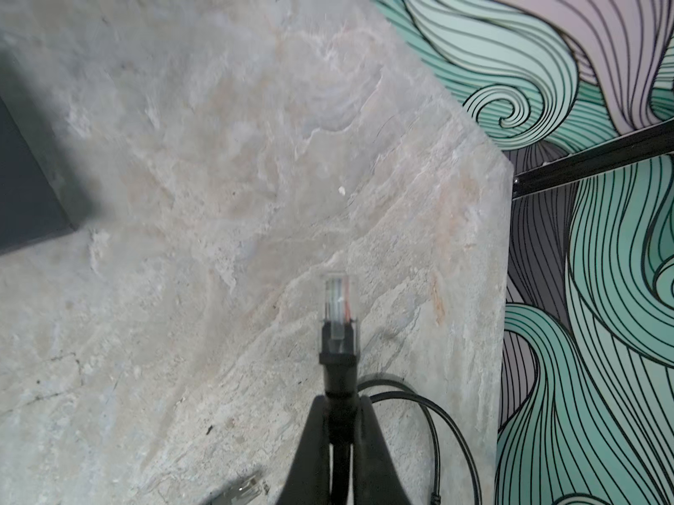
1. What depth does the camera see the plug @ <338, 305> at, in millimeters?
83
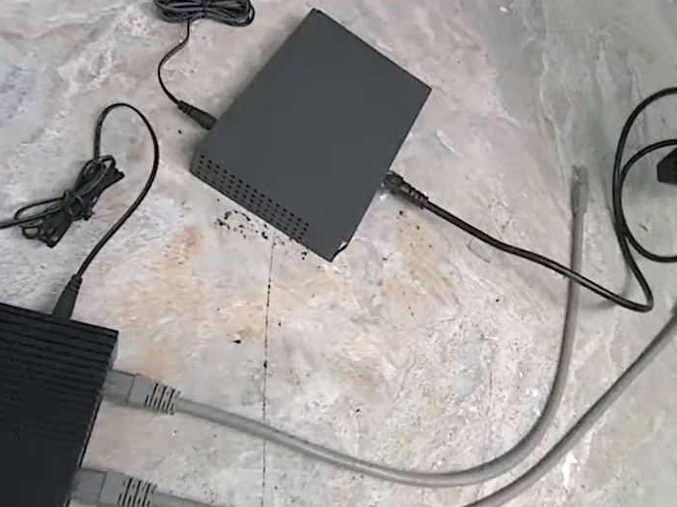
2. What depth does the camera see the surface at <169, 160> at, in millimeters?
409
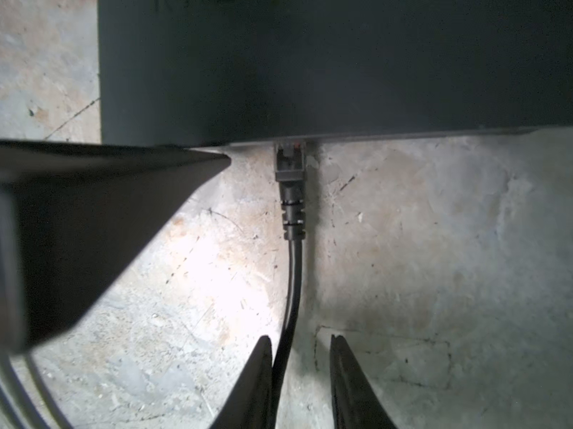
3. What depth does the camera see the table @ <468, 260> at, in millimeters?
91
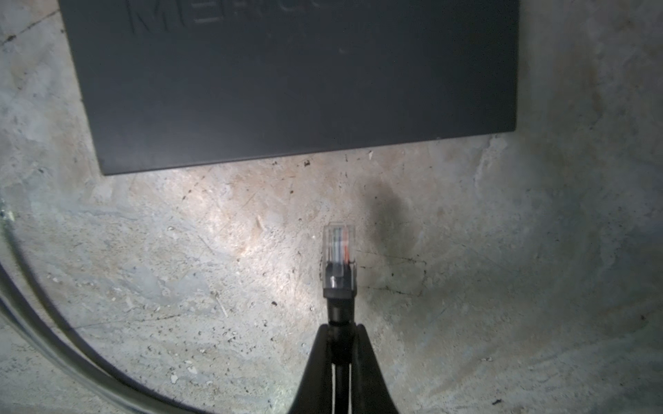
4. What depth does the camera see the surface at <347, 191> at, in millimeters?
115
